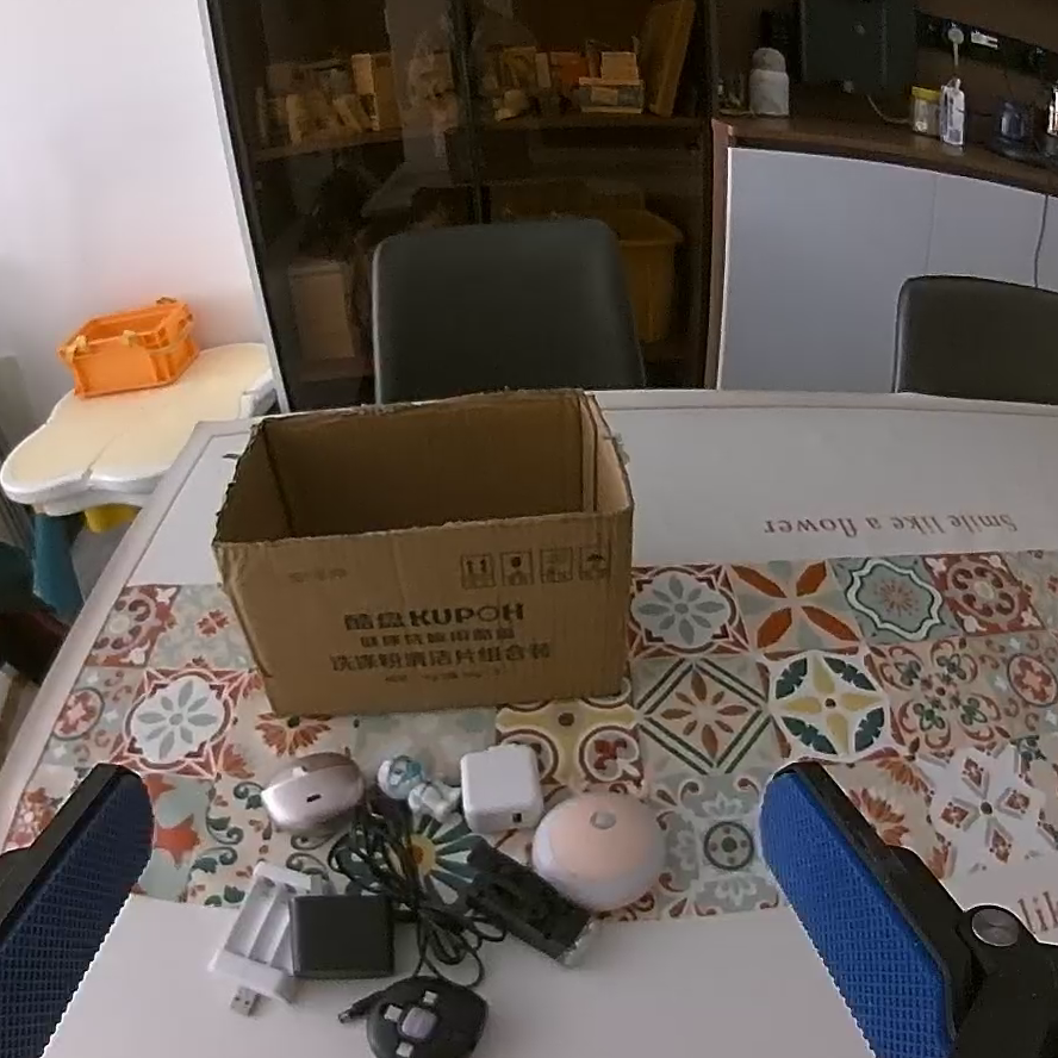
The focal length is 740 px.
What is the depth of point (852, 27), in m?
1.046
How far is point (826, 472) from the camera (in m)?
0.654
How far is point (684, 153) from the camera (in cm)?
117.7
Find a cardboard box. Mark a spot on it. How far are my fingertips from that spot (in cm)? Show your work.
Where the fingertips would meet: pixel (463, 763), depth ≈ 12.9 cm
Cardboard box: pixel (429, 554), depth ≈ 39.1 cm
Forward = object depth − fingertip depth = 39.1 − 12.9 = 26.2 cm
Right of the fingertips ≈ -1.6 cm
Down from the fingertips ≈ -4.0 cm
Total distance = √(forward² + right² + down²) = √(26.2² + (-1.6)² + (-4.0)²) = 26.6 cm
